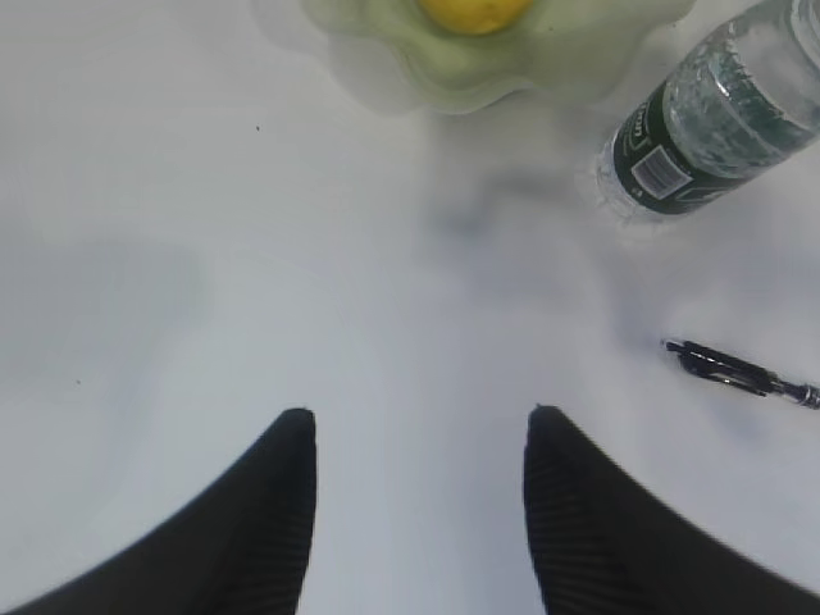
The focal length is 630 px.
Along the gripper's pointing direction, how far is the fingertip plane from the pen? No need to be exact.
Approx. 8 inches.
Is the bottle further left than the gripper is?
No.
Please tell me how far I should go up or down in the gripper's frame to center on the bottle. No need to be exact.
Up: 2 inches.
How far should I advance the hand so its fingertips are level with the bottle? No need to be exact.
Approx. 6 inches.
